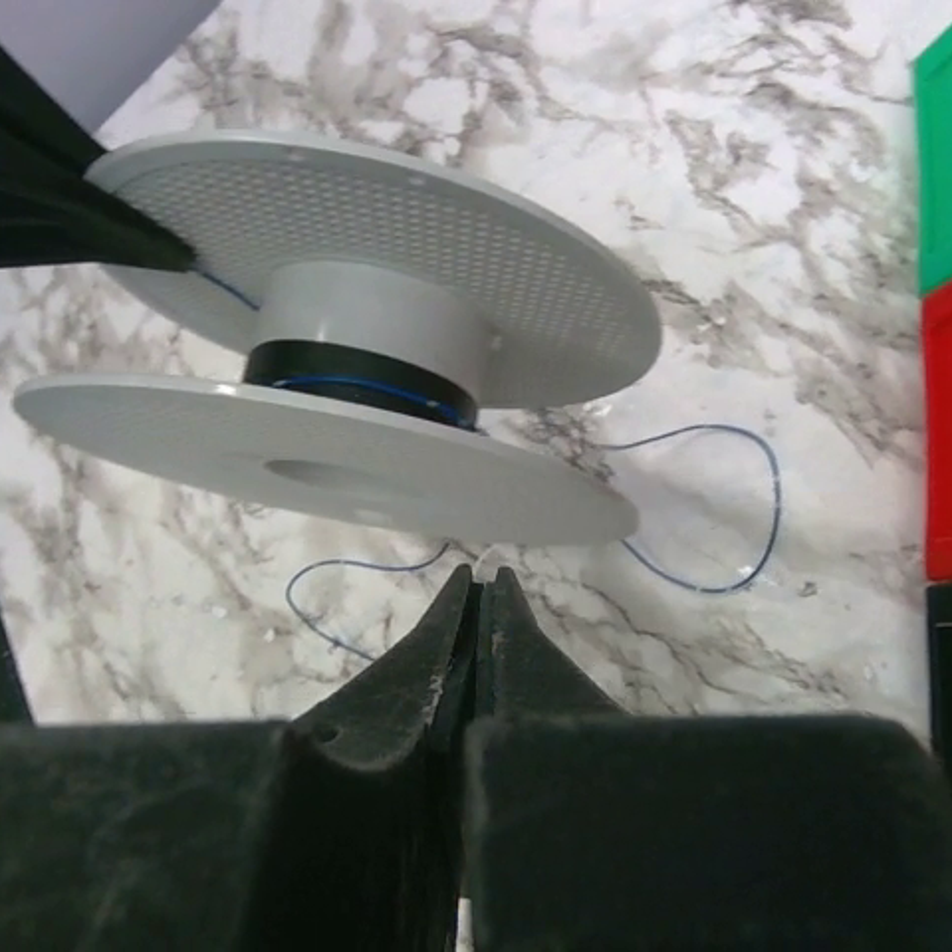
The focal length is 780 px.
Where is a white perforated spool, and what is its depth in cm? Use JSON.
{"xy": [264, 203], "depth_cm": 21.2}
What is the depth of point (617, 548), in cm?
37.7
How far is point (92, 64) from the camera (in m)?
0.656
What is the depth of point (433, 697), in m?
0.085
